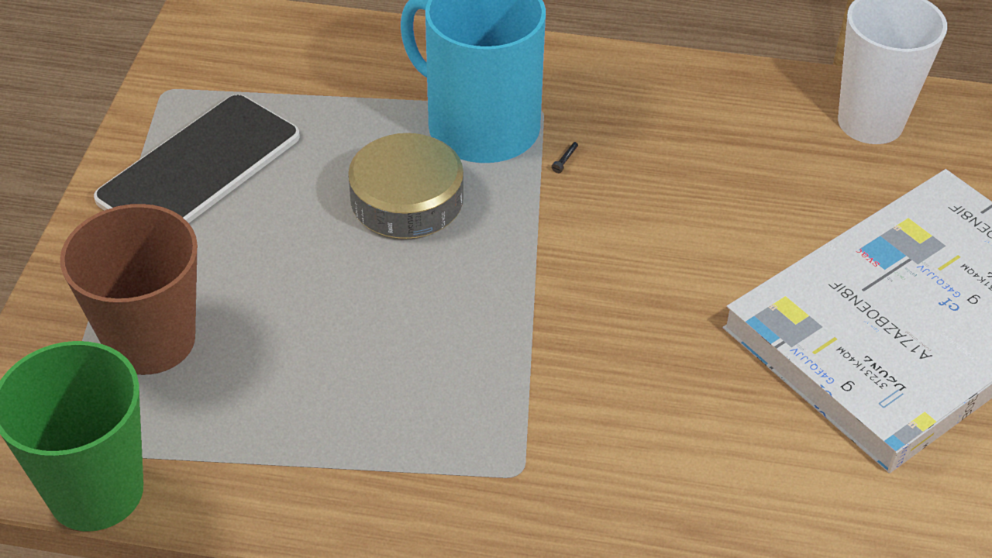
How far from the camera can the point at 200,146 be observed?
45.80 inches

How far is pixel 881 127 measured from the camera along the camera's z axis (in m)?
1.172

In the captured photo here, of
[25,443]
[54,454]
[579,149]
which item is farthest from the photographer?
[579,149]

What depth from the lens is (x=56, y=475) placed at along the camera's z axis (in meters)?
0.876

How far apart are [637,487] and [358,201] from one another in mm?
302

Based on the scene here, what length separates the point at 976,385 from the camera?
3.263ft

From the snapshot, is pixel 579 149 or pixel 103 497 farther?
pixel 579 149

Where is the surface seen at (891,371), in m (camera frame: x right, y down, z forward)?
(0.263, 0.062, 1.002)

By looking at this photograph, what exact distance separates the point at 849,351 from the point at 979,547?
154 mm

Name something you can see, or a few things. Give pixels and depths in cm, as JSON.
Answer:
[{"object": "cup", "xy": [884, 70], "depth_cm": 112.4}]

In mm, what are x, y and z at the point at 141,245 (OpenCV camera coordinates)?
(-241, -23, 1023)

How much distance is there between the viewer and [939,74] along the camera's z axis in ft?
7.632

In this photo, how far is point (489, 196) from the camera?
114.2 cm

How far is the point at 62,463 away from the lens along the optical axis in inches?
34.02

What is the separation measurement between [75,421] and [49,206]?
1.227 meters

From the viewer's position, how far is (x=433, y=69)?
1.126m

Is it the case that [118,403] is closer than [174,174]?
Yes

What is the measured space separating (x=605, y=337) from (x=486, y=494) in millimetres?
155
